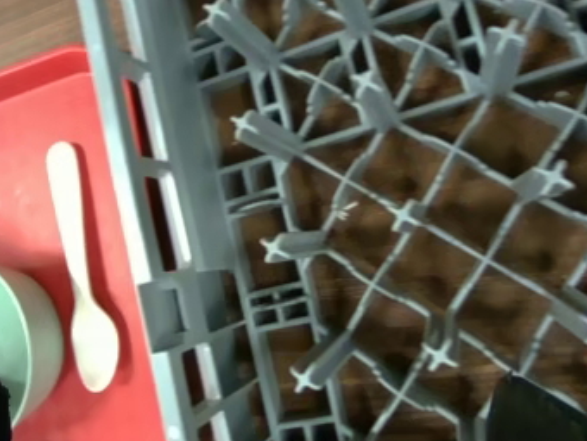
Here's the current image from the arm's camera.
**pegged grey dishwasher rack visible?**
yes

